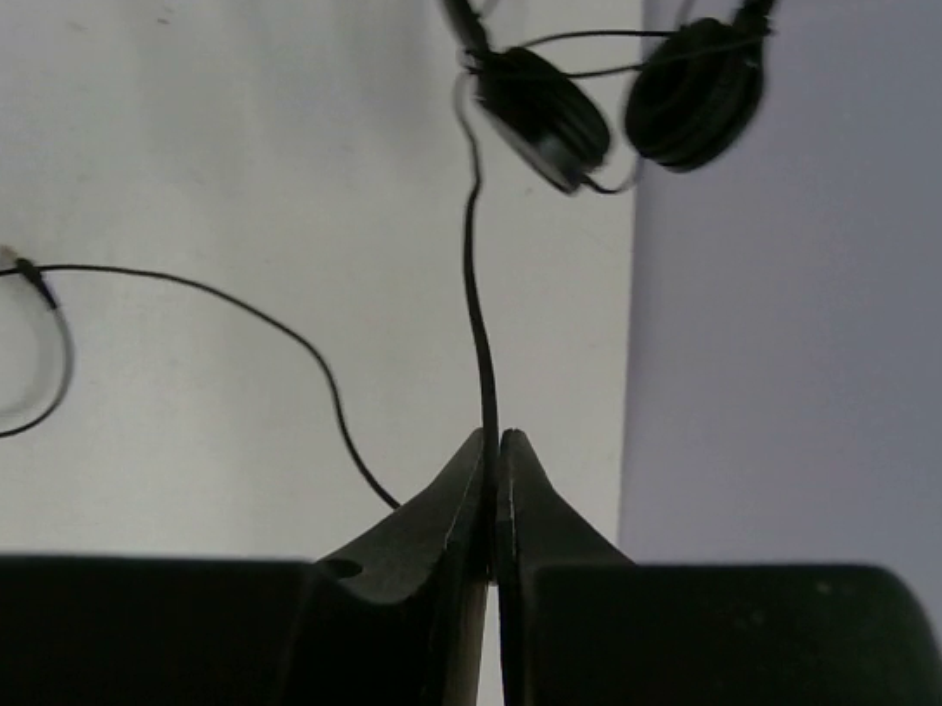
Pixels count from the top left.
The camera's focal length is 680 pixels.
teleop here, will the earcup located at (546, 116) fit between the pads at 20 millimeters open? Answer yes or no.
No.
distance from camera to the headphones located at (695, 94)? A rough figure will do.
Roughly 30 centimeters.
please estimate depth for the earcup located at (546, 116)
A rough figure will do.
The camera is 30 centimeters from the earcup located at (546, 116).
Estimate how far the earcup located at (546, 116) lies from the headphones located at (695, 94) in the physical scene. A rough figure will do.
It's about 7 centimeters.
